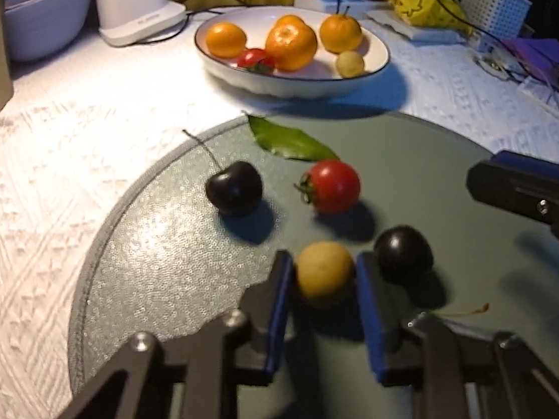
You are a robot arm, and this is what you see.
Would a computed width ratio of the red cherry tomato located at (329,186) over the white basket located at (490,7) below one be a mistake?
No.

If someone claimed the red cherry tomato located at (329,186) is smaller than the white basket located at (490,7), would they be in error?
No.

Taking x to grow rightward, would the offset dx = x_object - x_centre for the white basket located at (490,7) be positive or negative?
Positive.

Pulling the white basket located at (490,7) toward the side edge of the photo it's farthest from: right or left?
Left.

